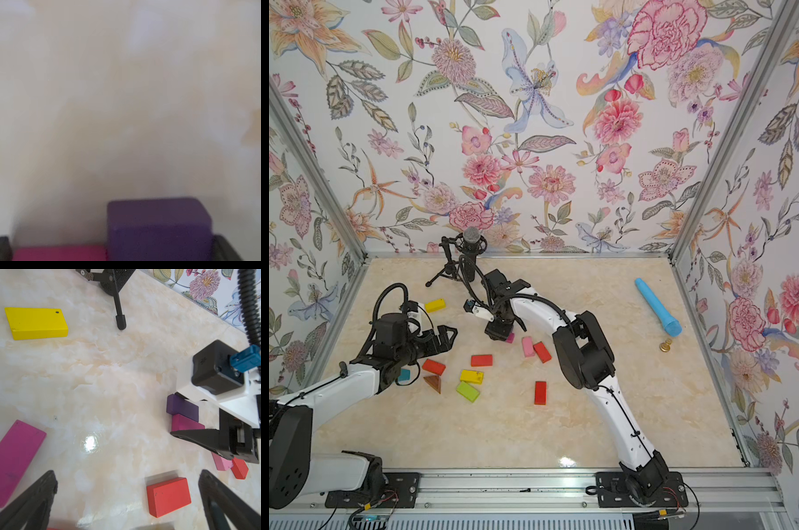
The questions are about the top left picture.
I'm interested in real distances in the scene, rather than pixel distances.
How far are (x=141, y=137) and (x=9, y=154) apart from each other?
1.63 inches

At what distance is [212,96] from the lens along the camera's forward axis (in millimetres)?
102

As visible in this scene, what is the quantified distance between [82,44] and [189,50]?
34mm

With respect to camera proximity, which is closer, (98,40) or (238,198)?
(98,40)

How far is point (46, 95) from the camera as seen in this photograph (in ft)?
0.306

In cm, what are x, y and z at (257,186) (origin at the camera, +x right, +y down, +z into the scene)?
(4.2, 1.7, 11.3)

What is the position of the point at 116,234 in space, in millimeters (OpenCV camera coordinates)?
(-4, 26, 91)

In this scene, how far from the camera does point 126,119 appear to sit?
0.099 m

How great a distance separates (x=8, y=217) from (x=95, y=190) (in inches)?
1.11

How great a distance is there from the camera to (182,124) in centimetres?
10.3

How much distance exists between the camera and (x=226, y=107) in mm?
104

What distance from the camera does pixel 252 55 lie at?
3.99 inches

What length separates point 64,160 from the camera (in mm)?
99

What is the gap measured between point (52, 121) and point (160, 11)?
0.150 feet

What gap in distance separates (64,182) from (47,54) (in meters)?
0.038

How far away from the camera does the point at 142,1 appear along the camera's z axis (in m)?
0.091

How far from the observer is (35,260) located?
96 mm

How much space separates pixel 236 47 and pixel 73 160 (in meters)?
0.061

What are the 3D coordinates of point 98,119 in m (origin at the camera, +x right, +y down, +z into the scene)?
(-0.010, -0.004, 0.098)
